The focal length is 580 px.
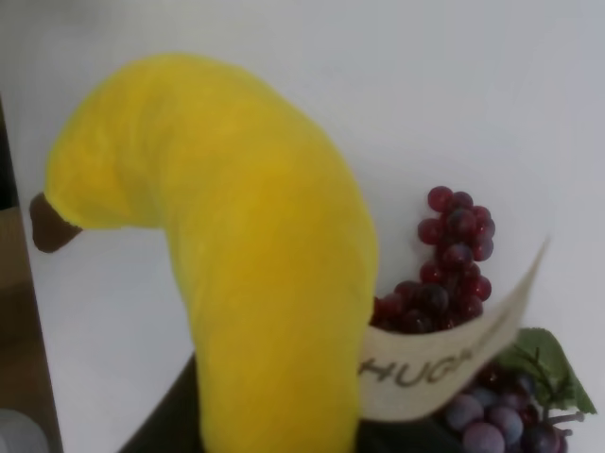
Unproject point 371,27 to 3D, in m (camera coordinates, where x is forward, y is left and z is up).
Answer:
(0.418, -0.045, 0.151)

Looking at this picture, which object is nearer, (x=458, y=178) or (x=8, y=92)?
(x=458, y=178)

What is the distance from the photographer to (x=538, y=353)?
0.954 feet

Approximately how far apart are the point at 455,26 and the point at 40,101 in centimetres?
31.6

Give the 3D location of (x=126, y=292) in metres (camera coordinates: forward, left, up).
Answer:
(0.384, 0.120, -0.035)

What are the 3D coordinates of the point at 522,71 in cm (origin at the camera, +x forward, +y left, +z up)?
(38.8, -14.2, 11.1)

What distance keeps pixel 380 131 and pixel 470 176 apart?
67 mm

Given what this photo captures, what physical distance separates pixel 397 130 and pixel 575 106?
11.4cm

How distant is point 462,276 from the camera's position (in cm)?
32.6

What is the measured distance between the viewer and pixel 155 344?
36.4cm

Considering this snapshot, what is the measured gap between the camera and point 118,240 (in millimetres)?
403

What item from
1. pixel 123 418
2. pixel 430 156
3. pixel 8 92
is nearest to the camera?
pixel 123 418

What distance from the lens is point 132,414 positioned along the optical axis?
0.343 metres

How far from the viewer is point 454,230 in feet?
1.105

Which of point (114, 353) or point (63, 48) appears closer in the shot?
point (114, 353)

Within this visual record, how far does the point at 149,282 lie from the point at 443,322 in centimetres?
19.3

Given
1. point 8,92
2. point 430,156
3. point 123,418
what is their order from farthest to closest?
point 8,92 → point 430,156 → point 123,418

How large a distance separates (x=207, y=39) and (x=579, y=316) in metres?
0.326

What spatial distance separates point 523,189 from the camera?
1.230ft

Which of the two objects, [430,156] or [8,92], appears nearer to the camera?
[430,156]

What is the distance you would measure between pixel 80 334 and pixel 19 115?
19.5 centimetres

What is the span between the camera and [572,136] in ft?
1.233

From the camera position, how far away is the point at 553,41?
0.389 m
